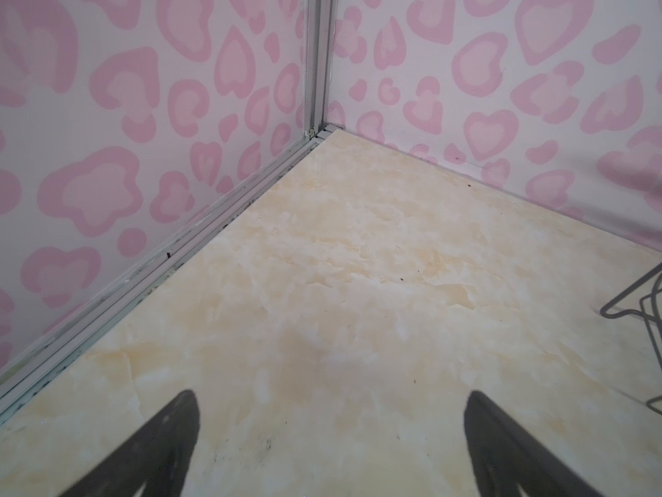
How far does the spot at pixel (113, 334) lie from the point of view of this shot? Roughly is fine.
24 cm
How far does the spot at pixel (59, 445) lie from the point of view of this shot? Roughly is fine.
19 cm
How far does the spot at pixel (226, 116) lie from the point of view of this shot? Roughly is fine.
37 cm
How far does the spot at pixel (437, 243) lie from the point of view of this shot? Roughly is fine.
35 cm
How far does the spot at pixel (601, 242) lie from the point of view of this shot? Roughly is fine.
38 cm
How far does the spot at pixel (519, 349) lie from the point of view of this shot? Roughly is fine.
27 cm
